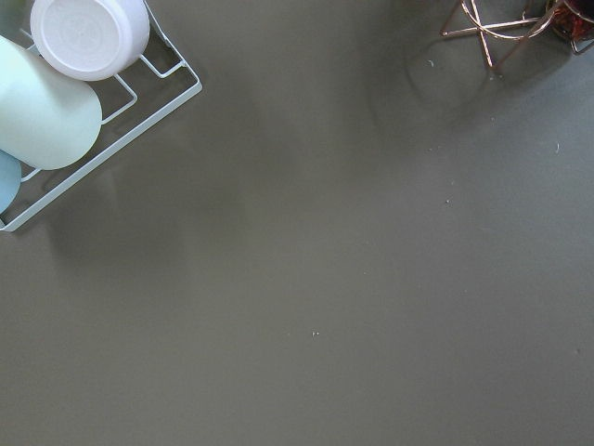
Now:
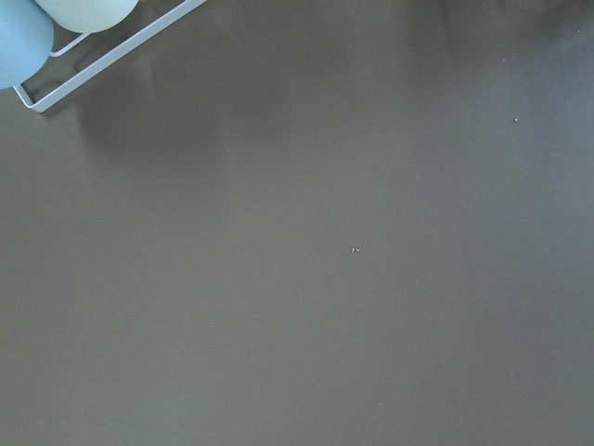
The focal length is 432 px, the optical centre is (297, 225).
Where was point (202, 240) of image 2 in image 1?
[171, 338]
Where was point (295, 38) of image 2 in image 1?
[243, 145]
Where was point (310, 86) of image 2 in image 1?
[260, 187]
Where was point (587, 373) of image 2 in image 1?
[544, 431]
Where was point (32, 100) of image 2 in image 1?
[4, 223]
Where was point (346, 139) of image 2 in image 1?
[297, 232]
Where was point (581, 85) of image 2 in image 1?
[501, 165]
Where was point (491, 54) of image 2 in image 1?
[418, 145]
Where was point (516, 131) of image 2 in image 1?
[449, 211]
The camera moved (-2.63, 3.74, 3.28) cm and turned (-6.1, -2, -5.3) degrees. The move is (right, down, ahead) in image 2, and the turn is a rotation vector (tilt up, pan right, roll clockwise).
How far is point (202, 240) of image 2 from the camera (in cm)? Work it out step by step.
In image 1: (171, 338)
Lens distortion: small
Corrected for the turn = (171, 338) rotated by (6.1, 2, 5.3) degrees = (182, 278)
Shift in y = 278 − 240 = 38 px
Pixels from centre = 278 − 225 = 53 px
Depth = (focal length × move down − pixels from centre × move ahead) / shift = (432 × 3.74 − 53 × 3.28) / 38 = (1615.68 − 173.84) / 38 = 1441.84 / 38 = 37.9 cm
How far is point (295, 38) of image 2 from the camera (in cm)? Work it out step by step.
In image 1: (243, 145)
Lens distortion: small
Corrected for the turn = (243, 145) rotated by (6.1, 2, 5.3) degrees = (267, 93)
Shift in y = 93 − 38 = 55 px
Pixels from centre = 93 − 225 = -132 px
Depth = (focal length × move down − pixels from centre × move ahead) / shift = (432 × 3.74 − (-132) × 3.28) / 55 = (1615.68 − (-432.96)) / 55 = 2048.64 / 55 = 37.2 cm
